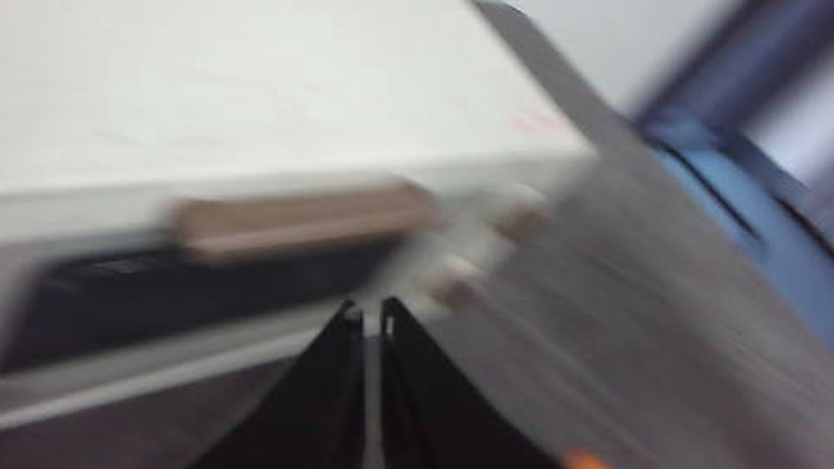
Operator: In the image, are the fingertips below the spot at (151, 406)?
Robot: no
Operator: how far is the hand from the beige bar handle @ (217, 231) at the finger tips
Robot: approx 0.180 metres
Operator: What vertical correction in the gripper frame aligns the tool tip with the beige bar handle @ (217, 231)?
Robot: down by 0.065 metres
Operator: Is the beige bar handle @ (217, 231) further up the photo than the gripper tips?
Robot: yes
